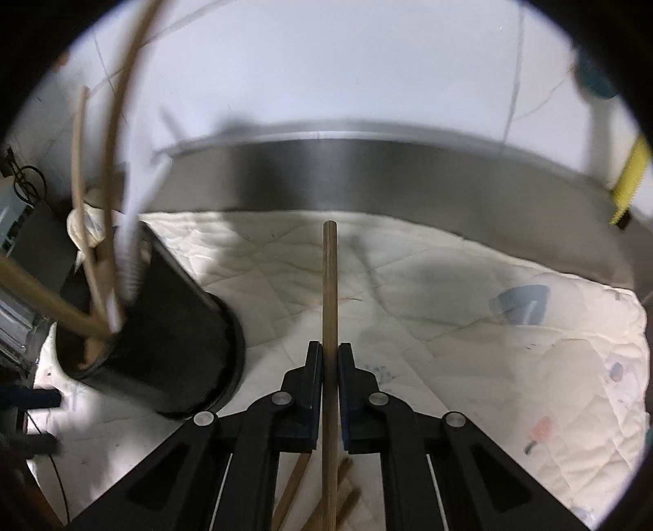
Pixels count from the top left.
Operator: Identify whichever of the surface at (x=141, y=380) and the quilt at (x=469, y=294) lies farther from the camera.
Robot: The quilt at (x=469, y=294).
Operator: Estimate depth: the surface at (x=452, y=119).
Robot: Approximately 12.0 cm.
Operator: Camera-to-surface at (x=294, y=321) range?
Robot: Approximately 18.9 cm.
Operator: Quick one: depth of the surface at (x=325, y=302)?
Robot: Approximately 12.5 cm.
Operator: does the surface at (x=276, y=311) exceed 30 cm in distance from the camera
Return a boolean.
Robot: False
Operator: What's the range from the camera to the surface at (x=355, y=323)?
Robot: Approximately 18.1 cm.
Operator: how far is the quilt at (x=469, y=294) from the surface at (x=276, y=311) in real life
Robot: Approximately 14.8 cm.
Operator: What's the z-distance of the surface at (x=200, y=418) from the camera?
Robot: Approximately 6.3 cm.
